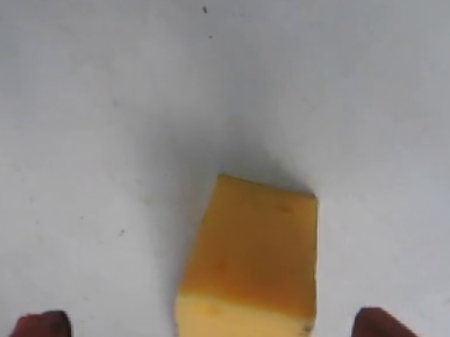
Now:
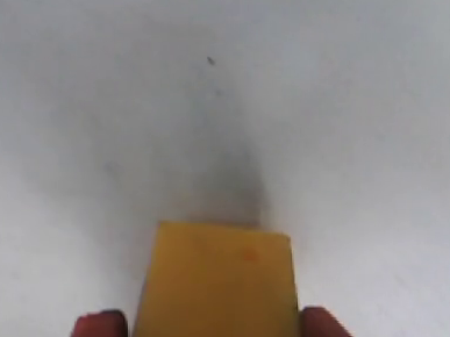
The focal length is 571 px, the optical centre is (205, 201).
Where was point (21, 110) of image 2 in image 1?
[33, 50]
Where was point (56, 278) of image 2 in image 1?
[64, 200]
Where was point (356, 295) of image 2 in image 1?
[326, 212]
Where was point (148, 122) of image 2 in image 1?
[143, 58]
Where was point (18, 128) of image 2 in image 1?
[30, 65]
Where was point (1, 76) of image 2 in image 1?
[16, 19]
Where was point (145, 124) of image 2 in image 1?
[141, 60]
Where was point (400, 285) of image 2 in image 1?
[364, 201]
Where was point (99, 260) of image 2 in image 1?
[101, 184]
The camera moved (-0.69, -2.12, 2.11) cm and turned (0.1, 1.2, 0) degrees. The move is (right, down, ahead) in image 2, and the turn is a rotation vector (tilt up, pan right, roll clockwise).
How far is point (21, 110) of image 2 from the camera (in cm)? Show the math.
Same point in image 1: (33, 50)
Lens distortion: small
Corrected for the turn = (33, 50) rotated by (-0.1, -1.2, 0) degrees = (20, 50)
Parallax in y = 50 - 110 = -60 px
Pixels from centre = 50 - 201 = -151 px
Depth = (focal length * move down - pixels from centre * move ahead) / parallax = (571 * (-2.12) - (-151) * 2.11) / (-60) = (-1210.52 - (-318.61)) / (-60) = -891.91 / (-60) = 14.9 cm
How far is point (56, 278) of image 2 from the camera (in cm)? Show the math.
Same point in image 1: (64, 200)
Lens distortion: small
Corrected for the turn = (64, 200) rotated by (-0.1, -1.2, 0) degrees = (51, 201)
Parallax in y = 201 - 278 = -77 px
Pixels from centre = 201 - 201 = 0 px
Depth = (focal length * move down - pixels from centre * move ahead) / parallax = (571 * (-2.12) - 0 * 2.11) / (-77) = (-1210.52 - 0) / (-77) = -1210.52 / (-77) = 15.7 cm
